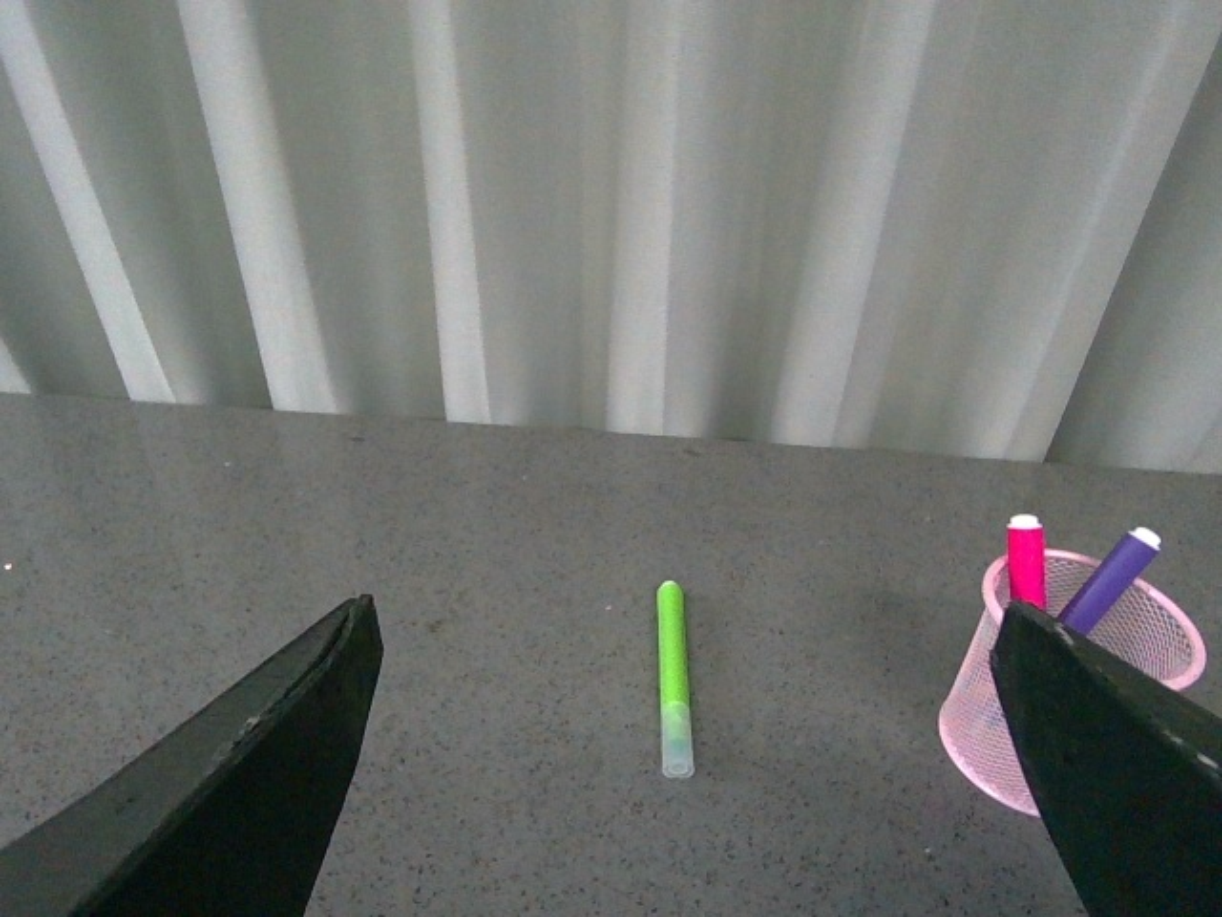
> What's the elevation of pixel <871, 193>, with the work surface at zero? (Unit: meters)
Approx. 0.217 m
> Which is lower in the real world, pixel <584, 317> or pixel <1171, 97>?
Pixel <584, 317>
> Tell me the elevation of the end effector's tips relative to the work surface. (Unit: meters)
Approx. 0.254 m
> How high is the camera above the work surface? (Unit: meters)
Approx. 0.326 m
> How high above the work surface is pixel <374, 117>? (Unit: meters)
Approx. 0.246 m
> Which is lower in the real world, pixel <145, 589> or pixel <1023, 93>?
Pixel <145, 589>
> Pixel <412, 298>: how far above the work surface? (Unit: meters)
Approx. 0.101 m
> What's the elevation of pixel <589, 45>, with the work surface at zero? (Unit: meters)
Approx. 0.300 m
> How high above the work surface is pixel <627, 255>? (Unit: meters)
Approx. 0.158 m
